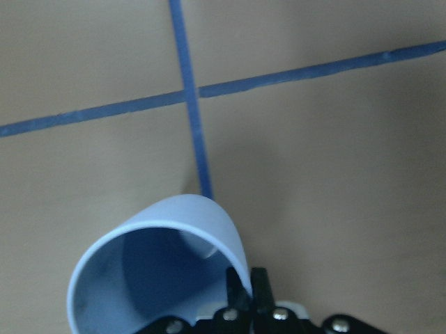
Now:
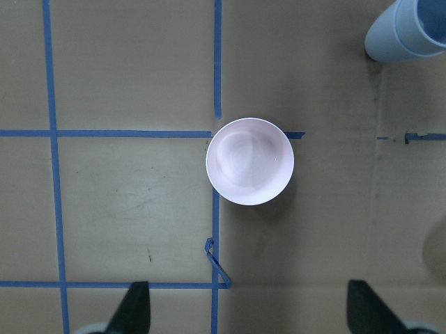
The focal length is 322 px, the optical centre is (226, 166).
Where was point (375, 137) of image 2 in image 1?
out of view
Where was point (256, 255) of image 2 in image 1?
out of view
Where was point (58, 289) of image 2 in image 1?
out of view
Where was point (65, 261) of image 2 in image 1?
out of view
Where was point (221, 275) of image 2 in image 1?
out of view
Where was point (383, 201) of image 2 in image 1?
out of view
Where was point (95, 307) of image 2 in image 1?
out of view
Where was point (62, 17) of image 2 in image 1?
out of view
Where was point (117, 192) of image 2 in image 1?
out of view
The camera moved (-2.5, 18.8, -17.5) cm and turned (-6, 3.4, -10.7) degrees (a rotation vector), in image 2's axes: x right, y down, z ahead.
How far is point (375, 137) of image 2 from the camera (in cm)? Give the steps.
In image 1: out of view, so can't triangulate
Depth by eye ≈ 47.5 cm
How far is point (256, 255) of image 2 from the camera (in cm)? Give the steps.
In image 1: out of view, so can't triangulate
Depth by eye ≈ 50.1 cm
